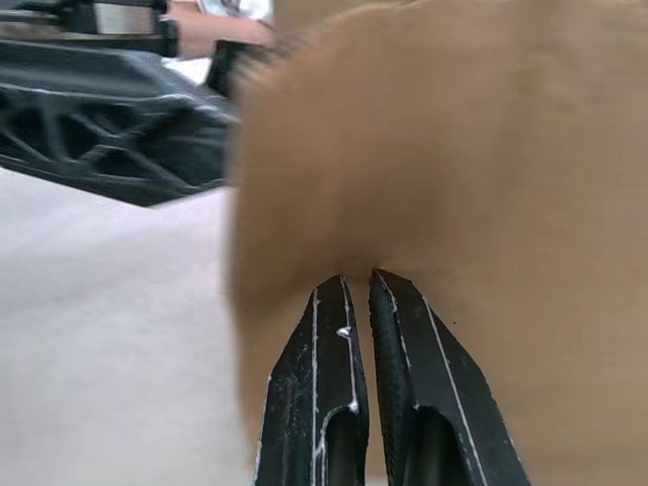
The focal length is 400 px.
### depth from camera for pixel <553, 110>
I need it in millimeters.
80 mm

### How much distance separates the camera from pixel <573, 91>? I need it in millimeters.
78 mm

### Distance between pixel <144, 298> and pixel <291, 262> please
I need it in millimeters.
143 mm

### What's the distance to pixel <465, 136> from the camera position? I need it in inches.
3.2 in

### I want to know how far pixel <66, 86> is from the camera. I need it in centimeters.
7.4 cm

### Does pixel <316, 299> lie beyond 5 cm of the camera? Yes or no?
Yes

